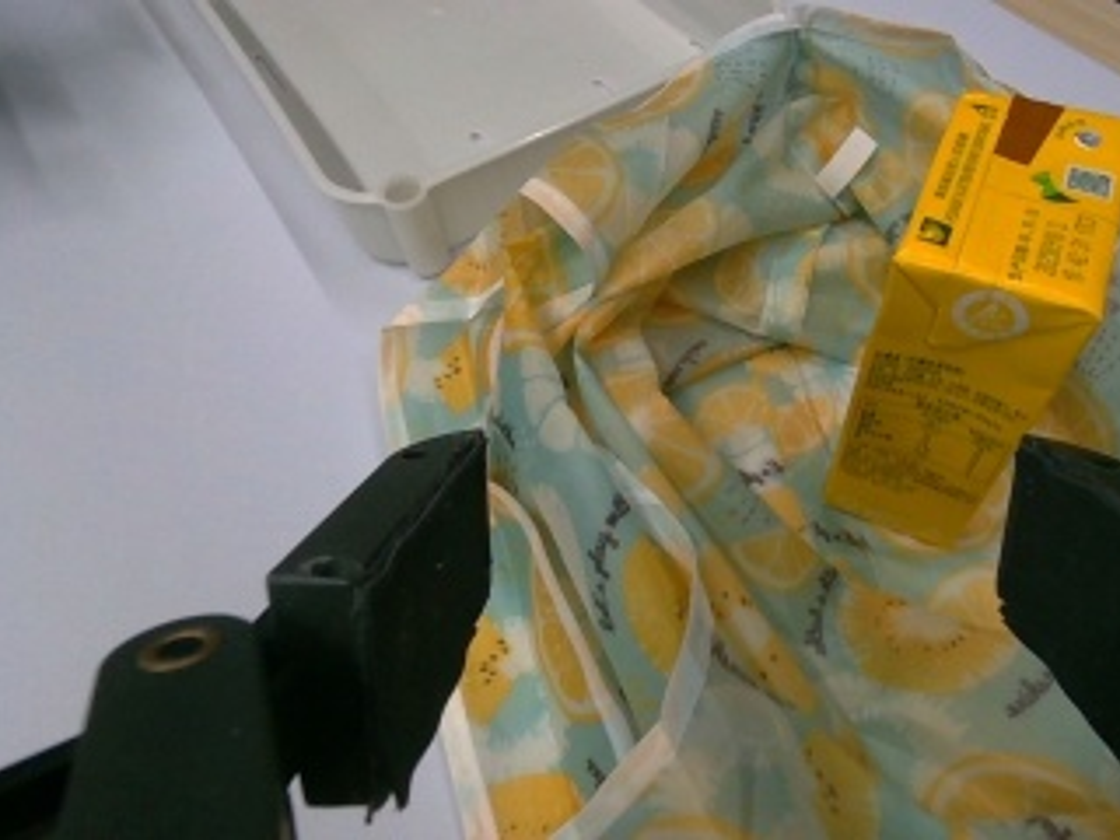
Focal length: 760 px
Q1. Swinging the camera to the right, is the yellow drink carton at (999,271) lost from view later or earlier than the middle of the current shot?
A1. later

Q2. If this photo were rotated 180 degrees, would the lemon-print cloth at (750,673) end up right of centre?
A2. no

